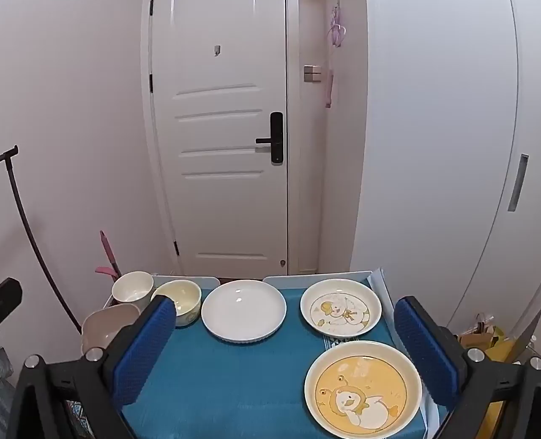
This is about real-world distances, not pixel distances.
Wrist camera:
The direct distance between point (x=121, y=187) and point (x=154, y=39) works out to 85.1 cm.
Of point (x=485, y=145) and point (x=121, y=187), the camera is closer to point (x=485, y=145).
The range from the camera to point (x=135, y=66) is 111.1 cm.
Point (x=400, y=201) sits 68.0 cm from the camera.
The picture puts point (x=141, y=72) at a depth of 117.1 cm.
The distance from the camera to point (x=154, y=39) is 109.2 cm.
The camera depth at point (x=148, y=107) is 126.0 cm.
